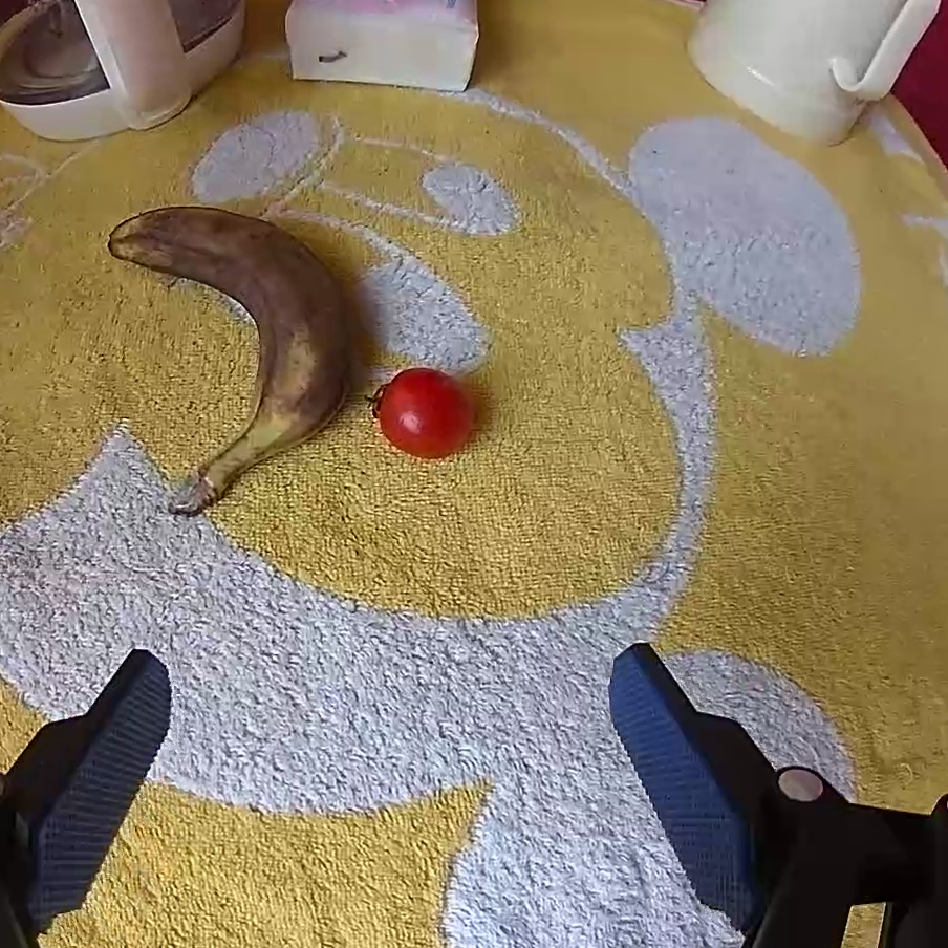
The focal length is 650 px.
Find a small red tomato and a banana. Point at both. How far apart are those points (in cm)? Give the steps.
Small red tomato: at (425, 413), depth ≈ 19.8 cm
Banana: at (292, 335), depth ≈ 20.6 cm
Difference across the image ≈ 5.0 cm
Depth difference = 20.6 − 19.8 = 0.8 cm
Distance = √(difference across the image² + depth difference²) = √(5.0² + 0.8²) = 5.1 cm
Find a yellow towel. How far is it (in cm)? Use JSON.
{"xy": [554, 523], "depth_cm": 20.7}
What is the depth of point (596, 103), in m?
0.289
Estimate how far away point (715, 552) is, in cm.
20.5
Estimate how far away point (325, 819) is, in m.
0.172
